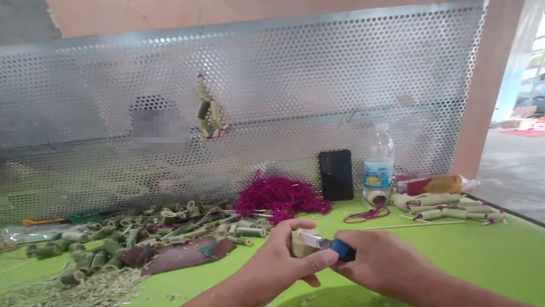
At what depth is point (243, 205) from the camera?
633 millimetres

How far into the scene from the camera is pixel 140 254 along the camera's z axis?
1.515 feet

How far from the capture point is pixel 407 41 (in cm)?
68.4

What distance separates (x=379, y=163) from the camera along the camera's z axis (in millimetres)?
664

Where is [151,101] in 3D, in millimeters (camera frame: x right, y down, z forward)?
(-533, -283, 1336)

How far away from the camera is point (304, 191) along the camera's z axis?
0.66 m

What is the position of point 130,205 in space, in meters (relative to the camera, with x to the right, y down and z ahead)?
(-0.409, 0.194, 0.763)

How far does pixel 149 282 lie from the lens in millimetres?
391

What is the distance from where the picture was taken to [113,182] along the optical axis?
3.254 ft

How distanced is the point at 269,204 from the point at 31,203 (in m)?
0.73

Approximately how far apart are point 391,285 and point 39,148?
1846 millimetres

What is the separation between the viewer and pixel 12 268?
0.51 m

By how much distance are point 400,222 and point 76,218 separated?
2.791 ft

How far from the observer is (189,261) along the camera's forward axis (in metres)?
0.45

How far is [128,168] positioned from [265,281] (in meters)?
1.06

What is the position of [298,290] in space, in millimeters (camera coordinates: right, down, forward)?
(37, 250, 329)

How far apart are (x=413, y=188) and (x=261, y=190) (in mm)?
377
